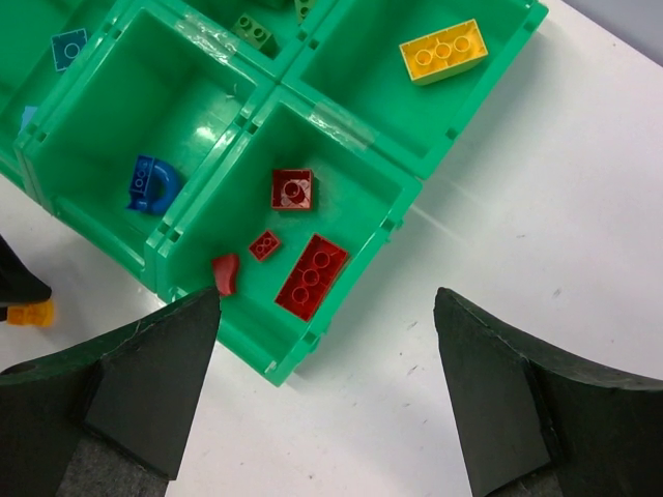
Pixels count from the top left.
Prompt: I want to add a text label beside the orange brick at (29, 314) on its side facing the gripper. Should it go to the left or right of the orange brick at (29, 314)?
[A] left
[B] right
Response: B

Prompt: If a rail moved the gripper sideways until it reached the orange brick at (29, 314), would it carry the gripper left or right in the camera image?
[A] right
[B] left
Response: B

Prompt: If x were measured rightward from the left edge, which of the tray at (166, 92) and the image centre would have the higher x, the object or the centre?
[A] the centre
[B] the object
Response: A

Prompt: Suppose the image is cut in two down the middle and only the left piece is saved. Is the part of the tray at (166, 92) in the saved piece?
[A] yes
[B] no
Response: A

